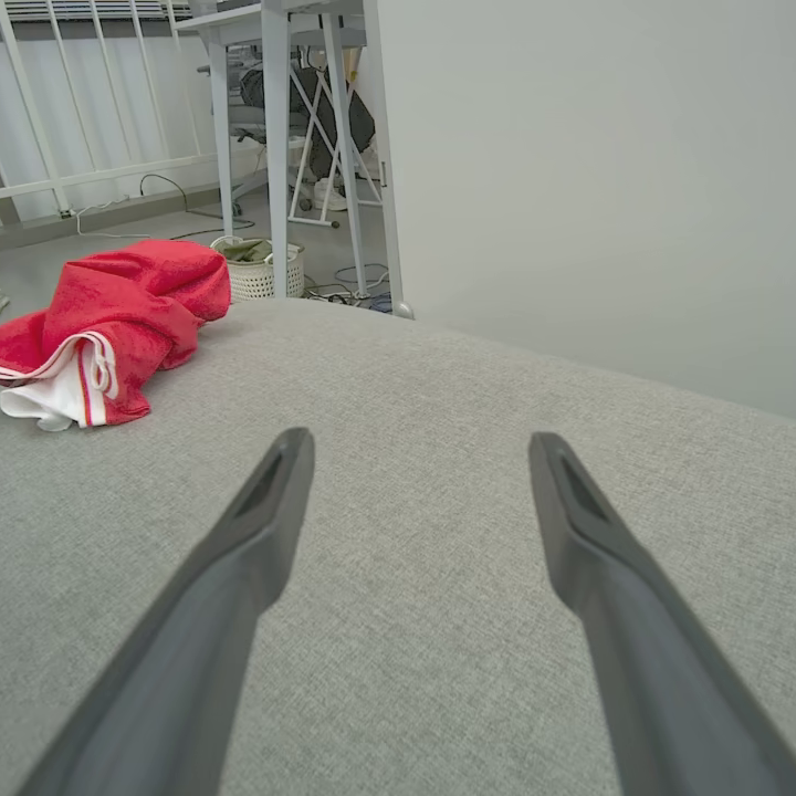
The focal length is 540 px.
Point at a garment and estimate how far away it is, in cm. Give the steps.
Location: (100, 315)
Endpoints: (10, 415), (216, 251)
Size in pixels = √((216 - 10)² + (415 - 251)²) = 263 px
Real size ≈ 20.9 cm
Distance = focal length × real size / size in pixels = 540 × 20.9 / 263 = 42.9 cm
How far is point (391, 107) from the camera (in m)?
0.723
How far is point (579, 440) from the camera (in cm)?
31.4
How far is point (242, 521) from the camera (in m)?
0.084
